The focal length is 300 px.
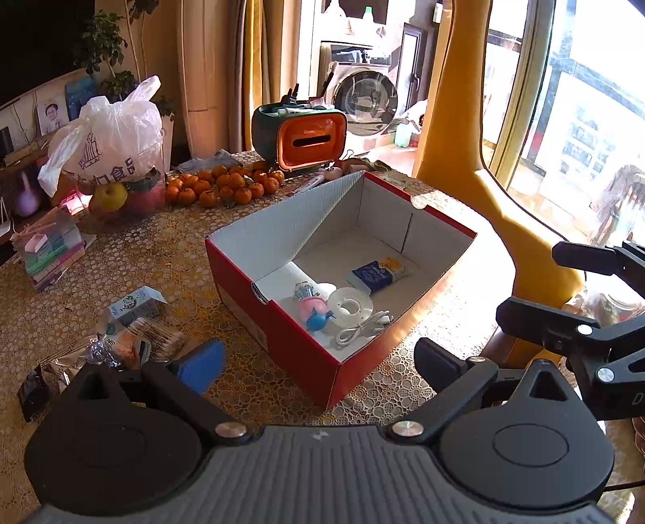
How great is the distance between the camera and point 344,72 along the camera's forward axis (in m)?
1.541

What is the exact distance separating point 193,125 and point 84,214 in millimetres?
1223

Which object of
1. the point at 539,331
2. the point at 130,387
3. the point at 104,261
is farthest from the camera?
the point at 104,261

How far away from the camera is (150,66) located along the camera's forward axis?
120.9 centimetres

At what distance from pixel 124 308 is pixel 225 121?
1.506m

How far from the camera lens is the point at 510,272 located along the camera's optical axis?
1.578 ft

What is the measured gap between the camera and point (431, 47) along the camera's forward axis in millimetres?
2021

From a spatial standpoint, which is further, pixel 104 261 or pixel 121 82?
pixel 121 82

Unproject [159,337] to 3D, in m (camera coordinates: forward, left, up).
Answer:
(0.316, 0.190, -0.083)

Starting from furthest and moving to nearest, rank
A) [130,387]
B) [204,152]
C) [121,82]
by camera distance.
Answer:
[204,152], [121,82], [130,387]

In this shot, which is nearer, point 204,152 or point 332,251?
point 332,251

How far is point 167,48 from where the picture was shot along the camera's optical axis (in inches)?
47.30

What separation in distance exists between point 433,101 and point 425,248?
57.0 cm

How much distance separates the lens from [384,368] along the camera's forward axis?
33.5cm

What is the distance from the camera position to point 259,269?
409 millimetres

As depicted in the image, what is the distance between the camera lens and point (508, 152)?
2.818 ft

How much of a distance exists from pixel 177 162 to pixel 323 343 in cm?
177.1

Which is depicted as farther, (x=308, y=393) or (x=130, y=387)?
(x=308, y=393)

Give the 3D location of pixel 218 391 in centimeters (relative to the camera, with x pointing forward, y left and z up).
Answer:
(29.8, 11.0, -13.5)

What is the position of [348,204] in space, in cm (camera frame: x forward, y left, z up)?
(48.1, -4.8, 10.2)

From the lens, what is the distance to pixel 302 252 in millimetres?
461

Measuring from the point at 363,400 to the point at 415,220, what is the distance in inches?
10.48

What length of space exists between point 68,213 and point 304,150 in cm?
53.6
